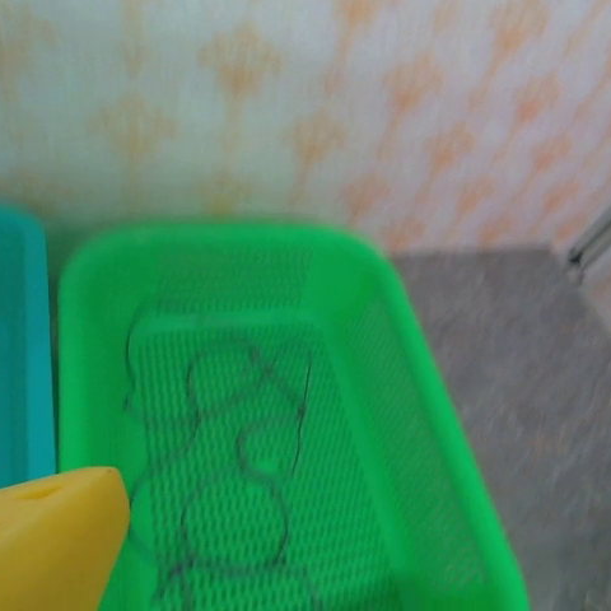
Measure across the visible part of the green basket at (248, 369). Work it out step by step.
Physical size ≈ 26.4 cm
Edge pixels: (60, 416), (455, 416)
Size in pixels = 455 − 60 = 395 px
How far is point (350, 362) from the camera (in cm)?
47.7
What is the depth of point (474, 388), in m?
0.534
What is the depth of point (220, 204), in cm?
45.1
